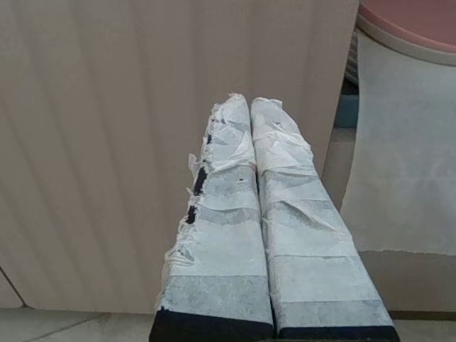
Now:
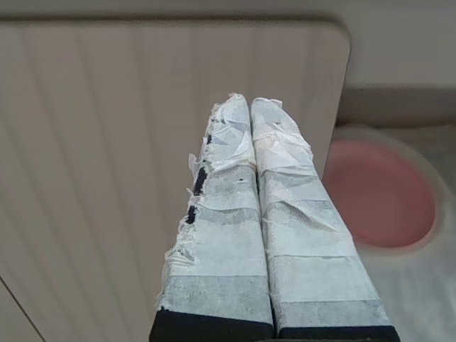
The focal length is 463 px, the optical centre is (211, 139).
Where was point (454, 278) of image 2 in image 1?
out of view
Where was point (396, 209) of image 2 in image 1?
out of view
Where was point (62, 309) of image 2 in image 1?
[1, 166]
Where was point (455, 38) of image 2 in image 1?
out of view
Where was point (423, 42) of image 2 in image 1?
out of view
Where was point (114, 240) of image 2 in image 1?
out of view
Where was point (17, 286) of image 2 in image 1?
out of view
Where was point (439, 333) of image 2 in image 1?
out of view
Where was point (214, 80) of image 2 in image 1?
out of view
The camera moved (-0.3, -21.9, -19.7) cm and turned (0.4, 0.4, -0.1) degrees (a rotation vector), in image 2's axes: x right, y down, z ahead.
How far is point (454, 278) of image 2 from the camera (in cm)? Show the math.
Same point in image 1: out of view, so can't triangulate
Estimated depth ≈ 62.1 cm
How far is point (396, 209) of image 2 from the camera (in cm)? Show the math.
Same point in image 1: out of view, so can't triangulate
Estimated depth ≈ 67.2 cm
